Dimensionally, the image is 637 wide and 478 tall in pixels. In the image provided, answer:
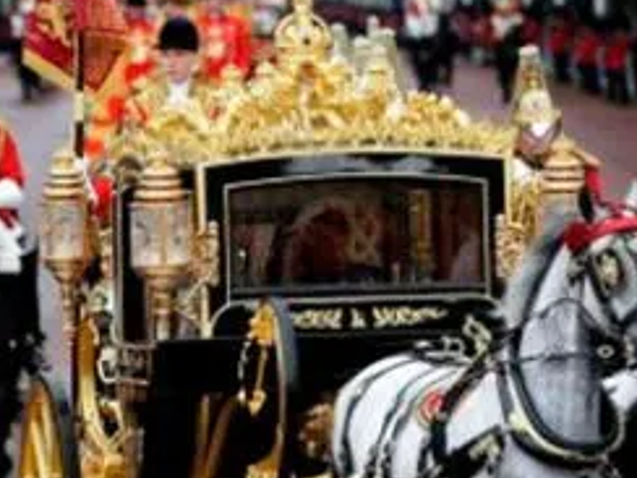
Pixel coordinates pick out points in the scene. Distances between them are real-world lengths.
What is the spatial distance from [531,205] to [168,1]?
30638mm

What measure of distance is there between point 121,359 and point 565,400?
3.06 metres

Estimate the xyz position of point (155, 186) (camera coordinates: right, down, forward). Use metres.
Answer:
(-0.54, -0.17, 13.53)

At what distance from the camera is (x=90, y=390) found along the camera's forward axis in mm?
14975

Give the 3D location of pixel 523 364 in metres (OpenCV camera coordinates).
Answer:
(0.57, 0.35, 11.55)

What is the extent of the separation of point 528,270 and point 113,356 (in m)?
3.00

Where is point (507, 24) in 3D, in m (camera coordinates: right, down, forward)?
(2.96, -3.35, 64.51)

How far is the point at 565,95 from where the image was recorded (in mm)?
68747

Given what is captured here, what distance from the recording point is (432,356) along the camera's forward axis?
1258 centimetres

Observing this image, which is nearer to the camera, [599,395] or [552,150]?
[599,395]

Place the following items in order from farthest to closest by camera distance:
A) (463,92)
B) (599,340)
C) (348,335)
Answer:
(463,92), (348,335), (599,340)

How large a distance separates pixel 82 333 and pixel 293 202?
4.68ft

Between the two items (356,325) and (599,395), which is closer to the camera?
(599,395)

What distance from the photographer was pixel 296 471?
13629 millimetres

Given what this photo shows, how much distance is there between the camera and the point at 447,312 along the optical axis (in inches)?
541

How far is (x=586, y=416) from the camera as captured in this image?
1149 cm

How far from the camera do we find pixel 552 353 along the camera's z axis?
451 inches

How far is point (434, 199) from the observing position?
1395cm

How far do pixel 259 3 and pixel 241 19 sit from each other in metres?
39.4

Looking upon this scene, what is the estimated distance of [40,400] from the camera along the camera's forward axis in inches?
555

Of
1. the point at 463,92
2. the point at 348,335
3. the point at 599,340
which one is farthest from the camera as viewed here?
the point at 463,92

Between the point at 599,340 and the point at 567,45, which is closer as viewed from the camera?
the point at 599,340

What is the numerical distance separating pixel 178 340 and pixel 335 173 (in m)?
0.91
